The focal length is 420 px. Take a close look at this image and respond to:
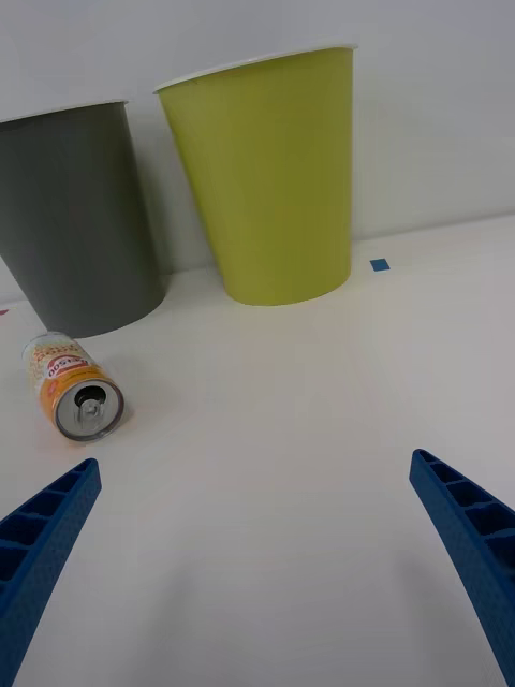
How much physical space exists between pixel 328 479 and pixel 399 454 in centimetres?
4.6

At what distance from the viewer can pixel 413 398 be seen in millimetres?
296

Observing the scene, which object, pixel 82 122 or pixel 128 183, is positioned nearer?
pixel 82 122

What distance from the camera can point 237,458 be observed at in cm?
27.7

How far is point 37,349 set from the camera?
36.0cm

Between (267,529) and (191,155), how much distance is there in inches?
13.57

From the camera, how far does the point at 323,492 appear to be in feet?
0.79

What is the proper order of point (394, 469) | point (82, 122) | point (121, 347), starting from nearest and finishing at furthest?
point (394, 469), point (82, 122), point (121, 347)

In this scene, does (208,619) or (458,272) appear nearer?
(208,619)

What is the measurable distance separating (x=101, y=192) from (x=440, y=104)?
16.65 inches

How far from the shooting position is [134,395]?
36.5 cm

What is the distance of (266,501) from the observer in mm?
243

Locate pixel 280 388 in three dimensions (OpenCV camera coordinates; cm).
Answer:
(1.9, 3.5, 33.5)

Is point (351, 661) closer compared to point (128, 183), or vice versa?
point (351, 661)

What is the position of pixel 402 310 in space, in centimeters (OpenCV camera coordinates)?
(14.2, -3.3, 40.7)

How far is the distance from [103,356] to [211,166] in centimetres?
22.0

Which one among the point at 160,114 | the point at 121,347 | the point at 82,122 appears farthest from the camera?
the point at 160,114

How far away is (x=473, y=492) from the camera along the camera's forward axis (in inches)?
5.07

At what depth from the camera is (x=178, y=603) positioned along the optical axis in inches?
7.91

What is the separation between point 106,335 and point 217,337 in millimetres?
145

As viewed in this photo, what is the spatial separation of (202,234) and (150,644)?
1.676ft

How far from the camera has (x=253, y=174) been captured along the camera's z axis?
39.1cm

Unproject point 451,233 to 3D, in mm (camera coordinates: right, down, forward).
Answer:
(262, -149, 561)
